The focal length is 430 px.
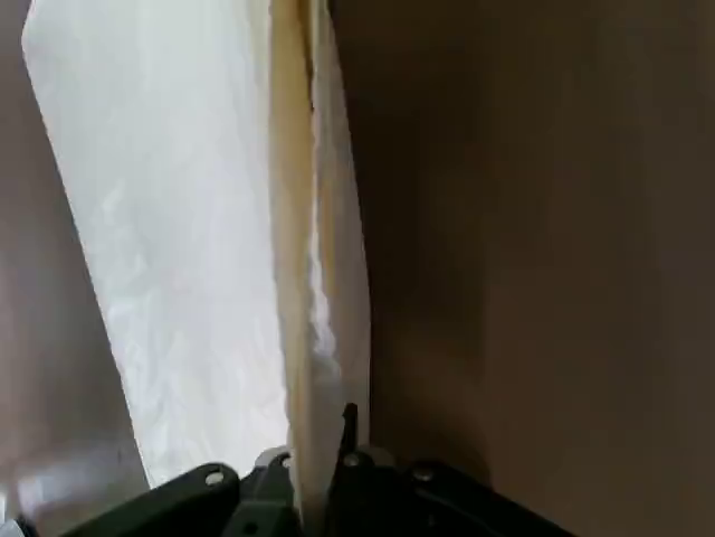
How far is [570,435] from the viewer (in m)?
0.159

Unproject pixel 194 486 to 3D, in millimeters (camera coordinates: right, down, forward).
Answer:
(-38, 50, 99)

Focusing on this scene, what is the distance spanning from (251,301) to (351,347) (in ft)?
0.346

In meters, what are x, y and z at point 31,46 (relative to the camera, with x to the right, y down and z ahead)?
(-0.259, -0.177, 0.341)

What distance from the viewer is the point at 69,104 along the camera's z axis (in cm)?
32.3

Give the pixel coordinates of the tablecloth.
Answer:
[190, 223]

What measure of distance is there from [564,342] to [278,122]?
0.132 meters

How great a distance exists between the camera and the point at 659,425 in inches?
5.62

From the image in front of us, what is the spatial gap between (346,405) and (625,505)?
106 mm

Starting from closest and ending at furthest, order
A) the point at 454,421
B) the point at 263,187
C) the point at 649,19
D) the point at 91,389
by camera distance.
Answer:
1. the point at 649,19
2. the point at 454,421
3. the point at 263,187
4. the point at 91,389

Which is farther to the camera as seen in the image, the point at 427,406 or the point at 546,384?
the point at 427,406

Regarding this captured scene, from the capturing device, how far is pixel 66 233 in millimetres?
371

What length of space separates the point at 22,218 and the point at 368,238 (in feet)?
1.340

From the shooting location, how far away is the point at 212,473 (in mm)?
102

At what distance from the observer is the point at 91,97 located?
0.996 feet

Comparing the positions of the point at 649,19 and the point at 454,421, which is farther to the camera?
the point at 454,421

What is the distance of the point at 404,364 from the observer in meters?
0.196

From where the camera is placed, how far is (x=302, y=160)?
15.1 centimetres
